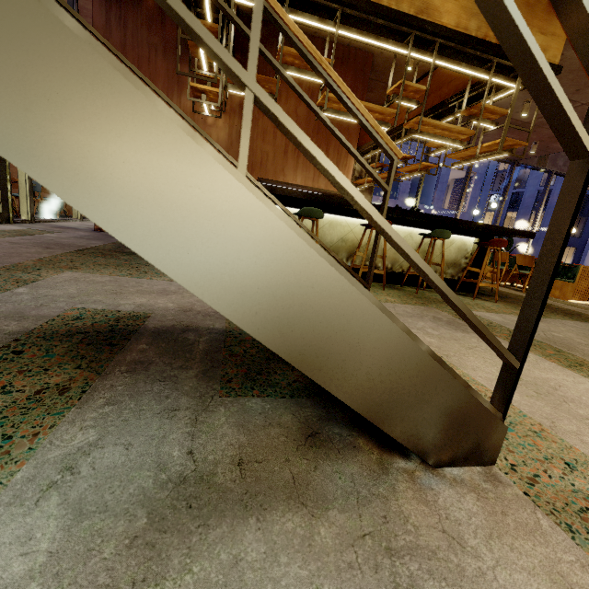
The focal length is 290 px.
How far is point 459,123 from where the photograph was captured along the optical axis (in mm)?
5051

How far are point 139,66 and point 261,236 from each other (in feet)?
23.7

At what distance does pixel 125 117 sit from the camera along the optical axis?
597mm

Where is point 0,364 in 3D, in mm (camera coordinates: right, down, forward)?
(-1228, 294, 1229)

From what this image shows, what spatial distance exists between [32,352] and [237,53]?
692 centimetres

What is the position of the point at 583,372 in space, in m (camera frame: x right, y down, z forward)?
(2.14, 0.58, 2.18)

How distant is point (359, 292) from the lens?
795 millimetres

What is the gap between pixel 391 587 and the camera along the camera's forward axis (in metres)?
0.65

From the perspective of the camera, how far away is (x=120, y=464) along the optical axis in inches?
33.6

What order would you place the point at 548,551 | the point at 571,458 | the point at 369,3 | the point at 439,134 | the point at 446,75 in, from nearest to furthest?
the point at 548,551 < the point at 571,458 < the point at 369,3 < the point at 439,134 < the point at 446,75

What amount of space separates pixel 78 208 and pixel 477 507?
1.33m

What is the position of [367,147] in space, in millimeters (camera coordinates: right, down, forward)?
(2461, -4938, 9906)

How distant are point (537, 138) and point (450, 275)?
8160 millimetres

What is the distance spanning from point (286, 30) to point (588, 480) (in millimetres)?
2490

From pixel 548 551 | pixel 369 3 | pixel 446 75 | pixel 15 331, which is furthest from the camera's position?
pixel 446 75

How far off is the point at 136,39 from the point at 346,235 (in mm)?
5543

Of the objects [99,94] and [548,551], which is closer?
[99,94]

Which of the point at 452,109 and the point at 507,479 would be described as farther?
the point at 452,109

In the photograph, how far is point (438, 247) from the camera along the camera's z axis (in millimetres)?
5160

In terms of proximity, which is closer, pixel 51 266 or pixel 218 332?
pixel 218 332

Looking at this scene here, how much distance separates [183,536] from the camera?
2.27 ft

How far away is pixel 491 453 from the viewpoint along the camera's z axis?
1056mm

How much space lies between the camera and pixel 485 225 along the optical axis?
4660 millimetres
